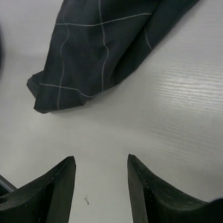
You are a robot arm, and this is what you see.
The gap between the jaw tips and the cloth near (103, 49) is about 17.1 centimetres.
